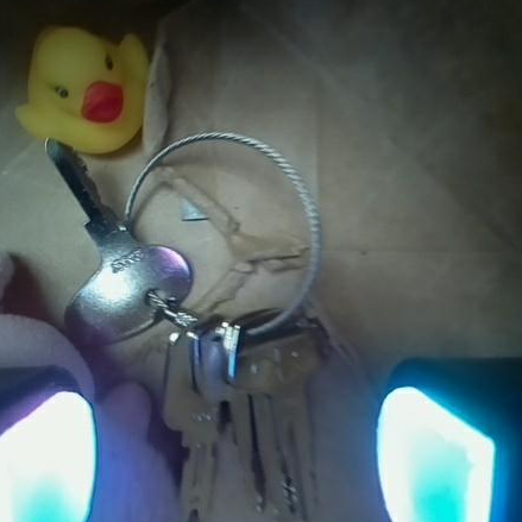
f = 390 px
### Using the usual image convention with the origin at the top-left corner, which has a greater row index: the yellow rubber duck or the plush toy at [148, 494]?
The plush toy.

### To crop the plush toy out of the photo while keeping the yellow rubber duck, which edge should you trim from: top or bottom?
Bottom.

